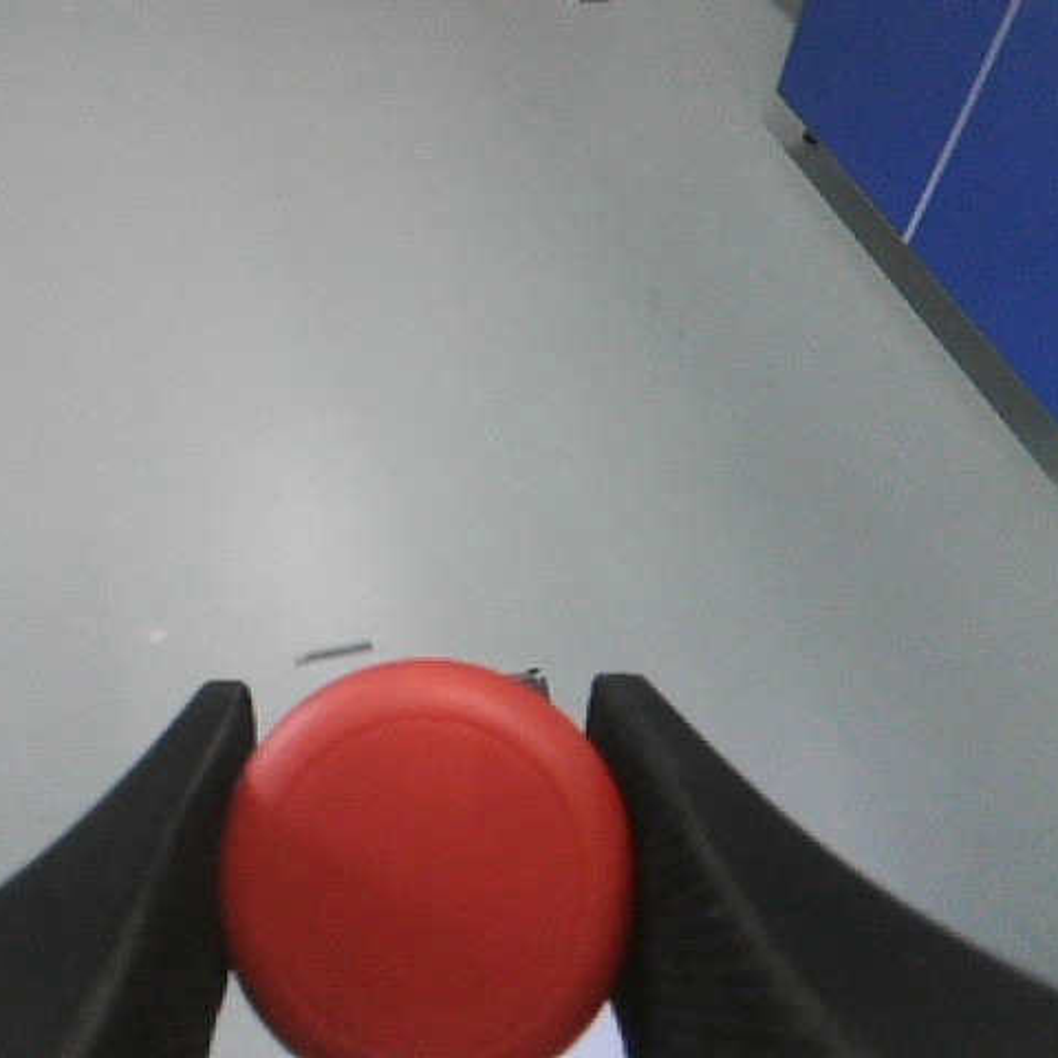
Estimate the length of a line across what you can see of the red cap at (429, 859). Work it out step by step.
Actual size ≈ 3.0 cm
Edge pixels: (223, 859), (629, 859)
Apparent size = 629 - 223 = 406 px
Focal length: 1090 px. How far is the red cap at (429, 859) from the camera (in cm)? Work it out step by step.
Distance from the camera = focal length * actual size / apparent size = 1090 * 3.0 / 406 = 8.1 cm
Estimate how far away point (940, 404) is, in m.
1.485
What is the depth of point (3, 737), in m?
1.133
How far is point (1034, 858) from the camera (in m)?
1.084
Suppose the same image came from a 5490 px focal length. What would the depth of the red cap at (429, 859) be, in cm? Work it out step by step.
Distance from the camera = focal length * actual size / apparent size = 5490 * 3.0 / 406 = 40.6 cm
